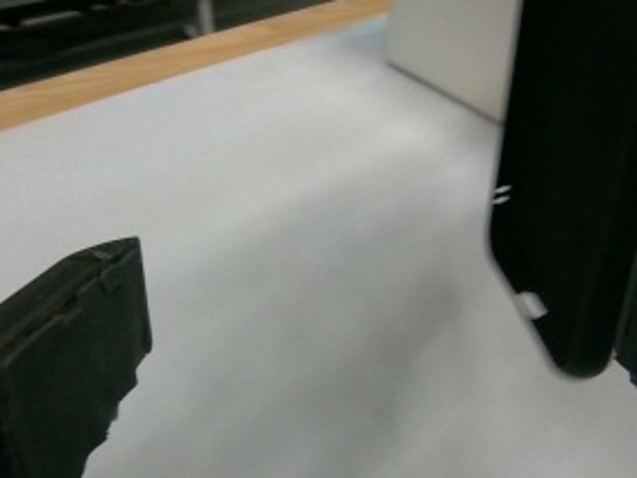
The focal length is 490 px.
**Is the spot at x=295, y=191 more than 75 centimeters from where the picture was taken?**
No.

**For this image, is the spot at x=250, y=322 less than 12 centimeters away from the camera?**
No.

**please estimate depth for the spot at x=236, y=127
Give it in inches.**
14.0 inches.

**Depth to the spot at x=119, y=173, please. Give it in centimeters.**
31.6 centimeters.

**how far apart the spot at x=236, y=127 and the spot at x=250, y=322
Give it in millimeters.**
170 millimeters.

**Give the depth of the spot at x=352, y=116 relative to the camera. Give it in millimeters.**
372 millimeters.

